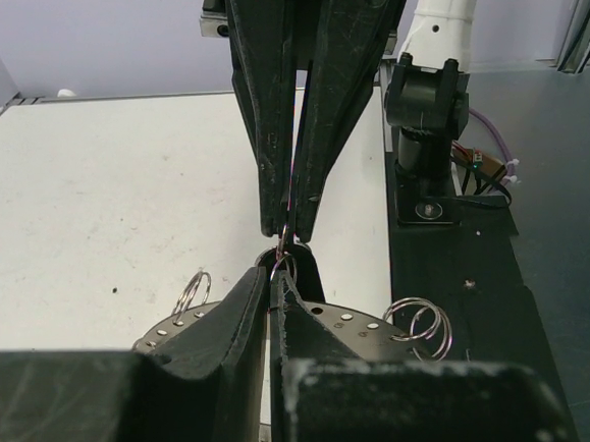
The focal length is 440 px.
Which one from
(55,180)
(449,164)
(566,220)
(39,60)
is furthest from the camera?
(39,60)

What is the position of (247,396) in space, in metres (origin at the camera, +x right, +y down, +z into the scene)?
(-0.010, 0.035, 0.087)

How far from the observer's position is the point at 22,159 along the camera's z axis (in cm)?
69.9

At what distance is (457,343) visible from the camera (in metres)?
0.395

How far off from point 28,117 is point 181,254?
51.5 cm

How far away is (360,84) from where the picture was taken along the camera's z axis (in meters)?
0.134

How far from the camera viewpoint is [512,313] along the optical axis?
1.354 feet

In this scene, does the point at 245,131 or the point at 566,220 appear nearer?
the point at 566,220

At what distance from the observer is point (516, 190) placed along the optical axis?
0.531 meters

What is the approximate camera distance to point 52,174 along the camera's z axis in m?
0.659

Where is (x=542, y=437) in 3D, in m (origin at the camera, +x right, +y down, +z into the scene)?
(0.017, 0.015, 0.030)

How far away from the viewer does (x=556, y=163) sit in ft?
1.841

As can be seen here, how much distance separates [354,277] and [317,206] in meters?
0.331

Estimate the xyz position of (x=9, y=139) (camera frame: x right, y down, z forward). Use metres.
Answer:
(-0.499, -0.143, 0.755)

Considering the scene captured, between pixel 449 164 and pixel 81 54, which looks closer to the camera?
pixel 449 164

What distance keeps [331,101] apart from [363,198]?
16.67 inches

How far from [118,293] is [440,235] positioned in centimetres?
36.0

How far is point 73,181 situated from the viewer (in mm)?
641

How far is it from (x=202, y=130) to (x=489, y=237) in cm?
45.0

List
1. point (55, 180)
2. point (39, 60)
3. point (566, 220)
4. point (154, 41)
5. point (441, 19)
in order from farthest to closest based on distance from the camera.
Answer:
point (39, 60) → point (154, 41) → point (55, 180) → point (566, 220) → point (441, 19)

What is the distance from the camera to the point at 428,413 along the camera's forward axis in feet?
0.101

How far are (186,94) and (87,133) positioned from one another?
18.4cm

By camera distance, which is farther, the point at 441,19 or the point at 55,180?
the point at 55,180
